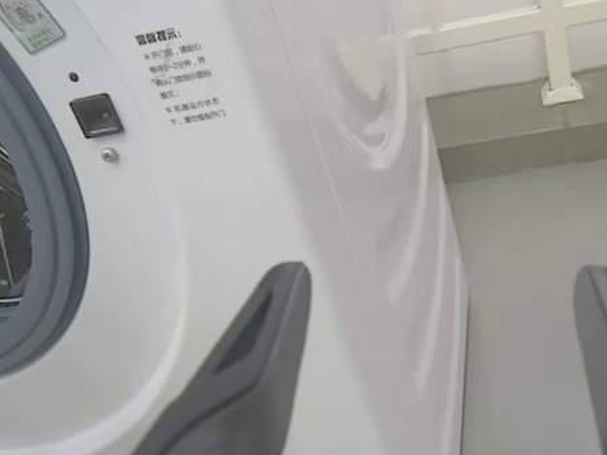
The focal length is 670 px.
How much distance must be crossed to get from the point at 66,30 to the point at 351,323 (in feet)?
0.715

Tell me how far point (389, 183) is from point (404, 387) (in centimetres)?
16.5

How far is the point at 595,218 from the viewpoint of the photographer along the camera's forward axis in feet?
3.224

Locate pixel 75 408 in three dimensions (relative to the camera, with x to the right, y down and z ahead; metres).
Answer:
(-0.162, 0.129, 0.510)

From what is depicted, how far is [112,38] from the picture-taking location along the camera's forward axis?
0.331m

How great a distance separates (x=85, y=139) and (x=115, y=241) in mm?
66

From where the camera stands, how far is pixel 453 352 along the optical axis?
71.3cm

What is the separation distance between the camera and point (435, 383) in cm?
60.4

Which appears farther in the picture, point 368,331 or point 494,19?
point 494,19

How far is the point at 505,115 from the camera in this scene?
1.223 meters

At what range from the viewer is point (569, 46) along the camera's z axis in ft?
4.173

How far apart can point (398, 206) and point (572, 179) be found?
671 millimetres

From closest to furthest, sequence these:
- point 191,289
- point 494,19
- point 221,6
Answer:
point 221,6 < point 191,289 < point 494,19

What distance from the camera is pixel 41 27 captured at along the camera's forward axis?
1.177 feet

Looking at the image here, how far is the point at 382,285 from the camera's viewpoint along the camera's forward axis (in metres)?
0.484

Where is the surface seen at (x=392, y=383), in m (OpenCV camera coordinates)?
(0.060, 0.110, 0.467)

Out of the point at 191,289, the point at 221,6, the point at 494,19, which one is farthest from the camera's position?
the point at 494,19

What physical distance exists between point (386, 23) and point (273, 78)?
1.059ft

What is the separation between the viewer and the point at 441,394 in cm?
62.1

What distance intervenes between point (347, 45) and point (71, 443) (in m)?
0.352

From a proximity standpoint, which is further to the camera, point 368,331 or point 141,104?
point 368,331

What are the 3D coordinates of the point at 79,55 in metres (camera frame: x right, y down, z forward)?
(-0.112, -0.087, 0.361)

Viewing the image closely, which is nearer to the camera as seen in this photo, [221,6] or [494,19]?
[221,6]
